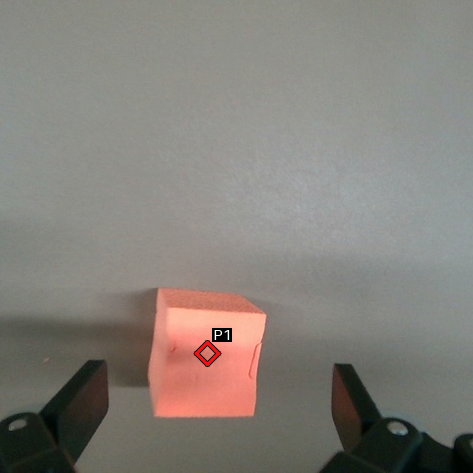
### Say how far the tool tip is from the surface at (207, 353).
0.047 m

